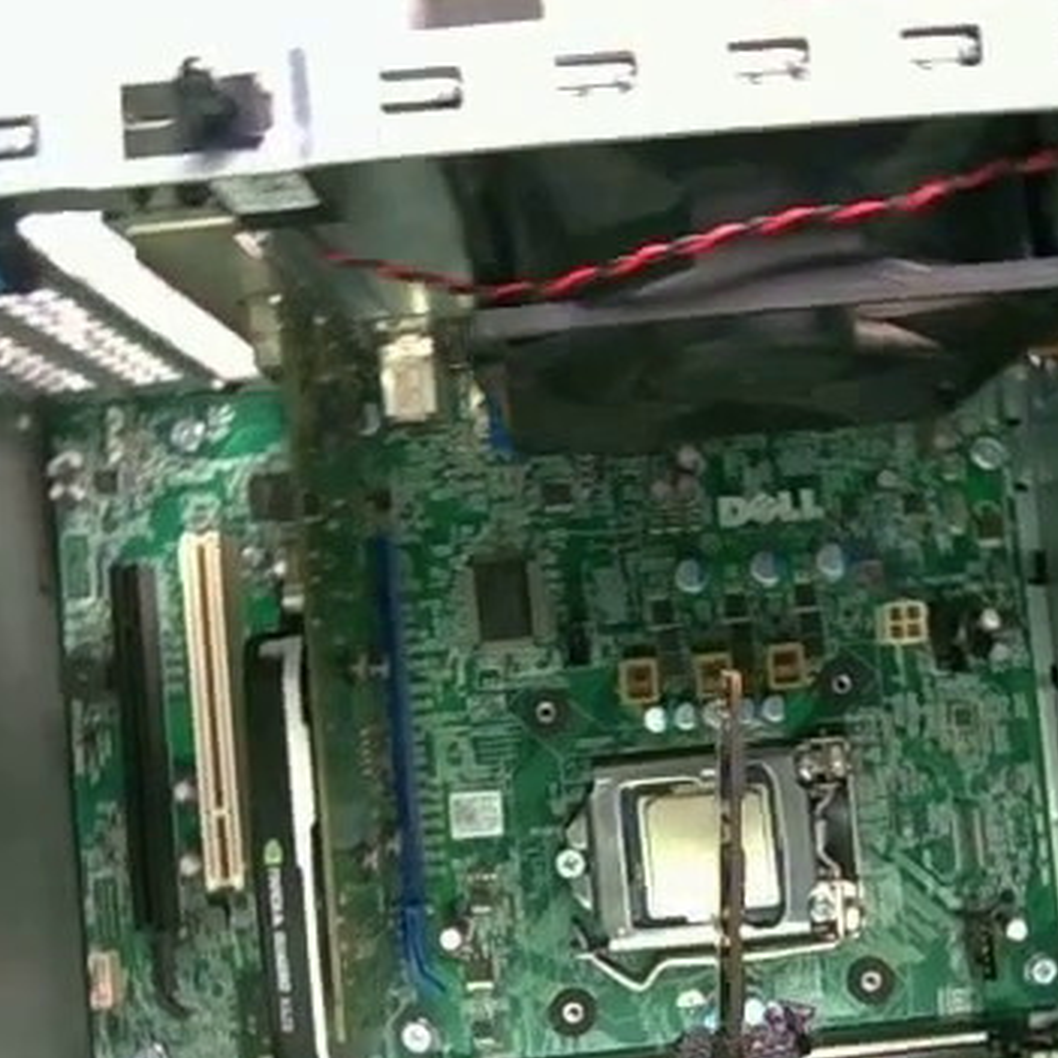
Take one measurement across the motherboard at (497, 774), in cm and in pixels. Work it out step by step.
Real size ≈ 24.3 cm
Edges: (77, 820), (1036, 717)
Size in pixels = √((1036 - 77)² + (820 - 717)²) = 965 px
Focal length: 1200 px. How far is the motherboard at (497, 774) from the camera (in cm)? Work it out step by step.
Depth = focal length × real size / size in pixels = 1200 × 24.3 / 965 = 30.2 cm
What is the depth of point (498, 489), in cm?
30.5
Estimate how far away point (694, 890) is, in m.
0.295
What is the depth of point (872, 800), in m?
0.303
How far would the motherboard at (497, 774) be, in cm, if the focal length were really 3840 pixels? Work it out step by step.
Depth = focal length × real size / size in pixels = 3840 × 24.3 / 965 = 96.7 cm
